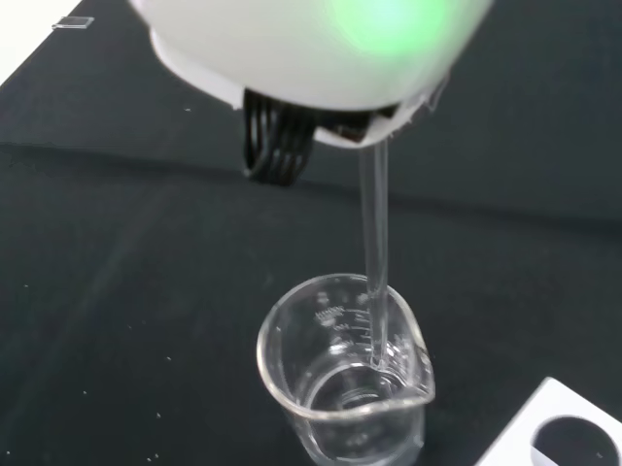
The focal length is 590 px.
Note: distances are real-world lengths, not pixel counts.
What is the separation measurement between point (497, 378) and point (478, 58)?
280 millimetres

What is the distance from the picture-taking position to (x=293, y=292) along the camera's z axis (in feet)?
0.86

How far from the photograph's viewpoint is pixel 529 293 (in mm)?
351

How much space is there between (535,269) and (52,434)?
0.30 meters

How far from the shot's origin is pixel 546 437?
0.22 m

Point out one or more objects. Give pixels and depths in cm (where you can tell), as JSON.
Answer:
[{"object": "beaker", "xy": [346, 389]}, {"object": "rod", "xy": [373, 243], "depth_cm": 39.1}]

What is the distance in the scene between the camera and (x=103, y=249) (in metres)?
0.43

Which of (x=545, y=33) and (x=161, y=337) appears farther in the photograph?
(x=545, y=33)

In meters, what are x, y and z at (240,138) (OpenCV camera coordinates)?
(-0.059, -0.078, 0.481)

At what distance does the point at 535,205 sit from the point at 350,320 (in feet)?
0.57

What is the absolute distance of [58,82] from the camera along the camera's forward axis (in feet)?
1.90

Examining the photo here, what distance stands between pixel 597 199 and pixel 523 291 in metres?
0.09

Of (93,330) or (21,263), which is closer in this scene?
(93,330)

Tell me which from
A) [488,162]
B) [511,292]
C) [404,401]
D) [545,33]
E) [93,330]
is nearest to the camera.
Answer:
[404,401]

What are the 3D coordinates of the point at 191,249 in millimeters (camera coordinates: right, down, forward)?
(-86, 11, 418)

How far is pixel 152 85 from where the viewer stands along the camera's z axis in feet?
1.80

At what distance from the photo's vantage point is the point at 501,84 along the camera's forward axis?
1.528 ft

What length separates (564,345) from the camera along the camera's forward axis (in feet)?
1.08
